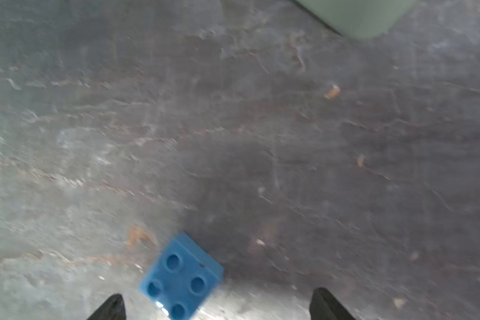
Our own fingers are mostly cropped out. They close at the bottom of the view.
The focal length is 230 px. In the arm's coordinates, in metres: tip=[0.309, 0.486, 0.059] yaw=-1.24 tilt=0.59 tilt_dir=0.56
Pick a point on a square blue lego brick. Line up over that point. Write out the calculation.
Square blue lego brick: at (181, 281)
Spot straight below the gripper: (228, 281)
Error right in the image ≈ -0.022 m
Error up in the image ≈ 0.004 m
Image right, in the arm's axes = (cos(yaw), sin(yaw)) = (cos(-1.24), sin(-1.24)) = (0.325, -0.946)
Image up, in the arm's axes = (-sin(yaw), cos(yaw)) = (0.946, 0.325)
Move = error right × image right + error up × image up = -0.022 × (0.325, -0.946) + 0.004 × (0.946, 0.325) = (-0.003, 0.022) m
Goal = tip + move = (0.309, 0.486) + (-0.003, 0.022) = (0.306, 0.508) m
Distance to move = √((-0.003)² + 0.022²) = 0.022 m
Lined up already (within 0.02 m)? 0.022 ≥ 0.02, so no
